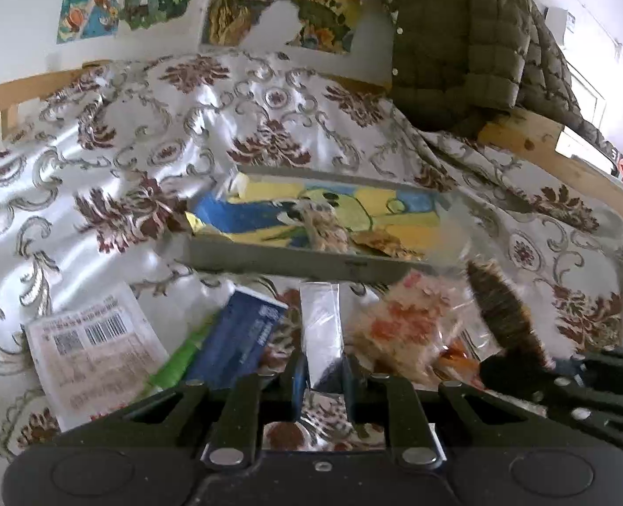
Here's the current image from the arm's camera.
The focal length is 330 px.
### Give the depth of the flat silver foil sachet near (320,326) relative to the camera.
16.1 cm

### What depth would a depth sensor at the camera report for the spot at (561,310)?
34.0 cm

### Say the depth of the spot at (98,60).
79.4 cm

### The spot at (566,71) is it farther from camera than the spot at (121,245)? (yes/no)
yes

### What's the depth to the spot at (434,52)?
74.5 cm

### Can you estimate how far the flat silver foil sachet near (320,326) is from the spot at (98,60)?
119.4 cm

